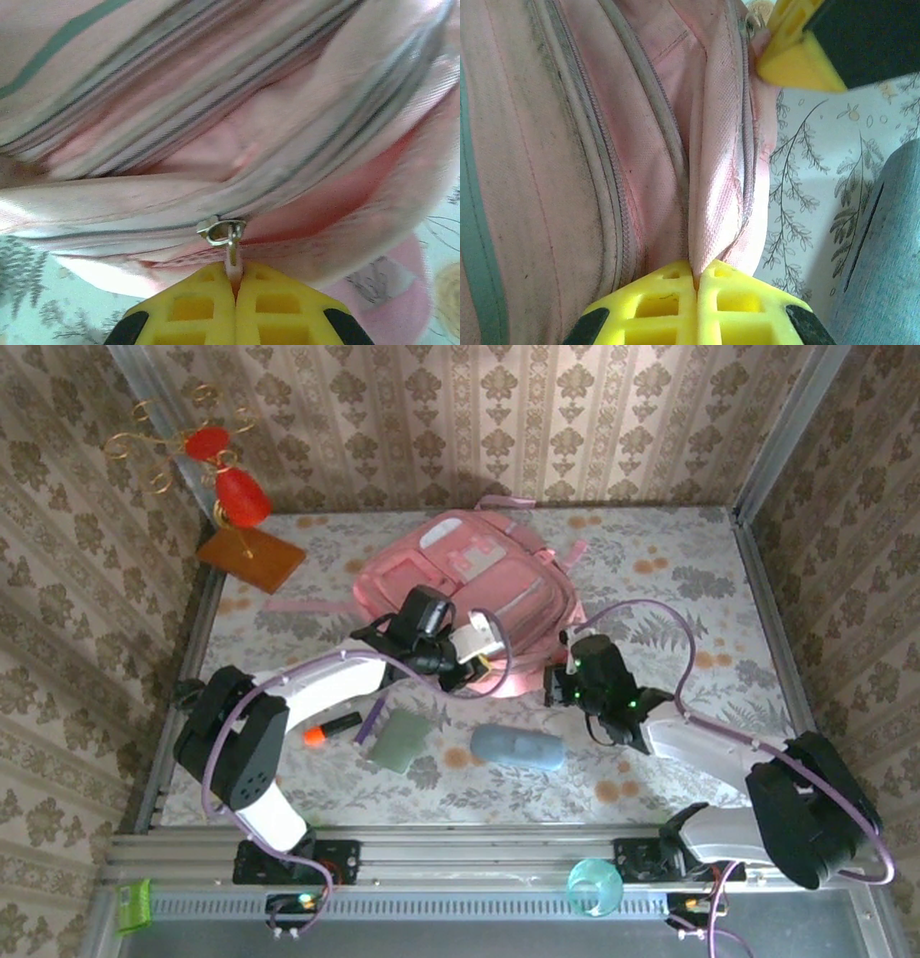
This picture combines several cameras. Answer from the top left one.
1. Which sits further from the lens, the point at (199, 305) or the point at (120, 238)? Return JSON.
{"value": "point at (120, 238)"}
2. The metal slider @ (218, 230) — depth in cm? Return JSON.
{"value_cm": 9.1}
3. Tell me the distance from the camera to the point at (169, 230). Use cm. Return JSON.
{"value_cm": 10.3}
